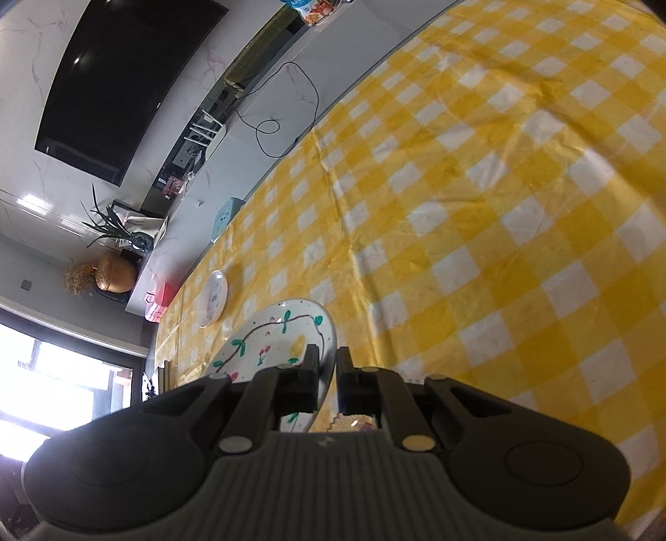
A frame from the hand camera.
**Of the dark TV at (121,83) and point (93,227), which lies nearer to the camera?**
dark TV at (121,83)

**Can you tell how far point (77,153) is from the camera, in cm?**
125.6

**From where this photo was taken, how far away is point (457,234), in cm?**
21.7

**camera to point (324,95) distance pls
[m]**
1.273

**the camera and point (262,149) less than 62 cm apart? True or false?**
False

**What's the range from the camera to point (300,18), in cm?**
116.8

